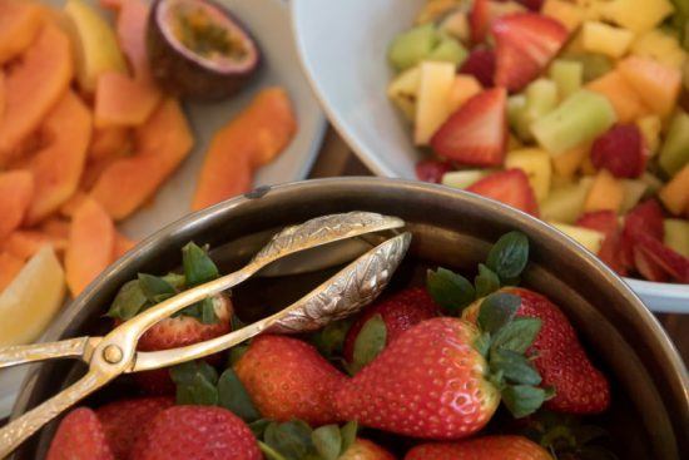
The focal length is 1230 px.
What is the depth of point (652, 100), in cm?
44.0
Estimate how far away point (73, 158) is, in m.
0.48
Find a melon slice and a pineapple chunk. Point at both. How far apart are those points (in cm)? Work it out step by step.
Melon slice: at (60, 157), depth ~ 47.8 cm
Pineapple chunk: at (432, 99), depth ~ 45.1 cm
Offset in the image plane ~ 14.4 cm
Depth offset = 47.8 - 45.1 = 2.7 cm
Distance = sqrt(offset in the image plane**2 + depth offset**2) = sqrt(14.4**2 + 2.7**2) = 14.7 cm
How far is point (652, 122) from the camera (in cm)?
43.6
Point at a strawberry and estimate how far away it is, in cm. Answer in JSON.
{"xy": [435, 382], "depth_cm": 28.6}
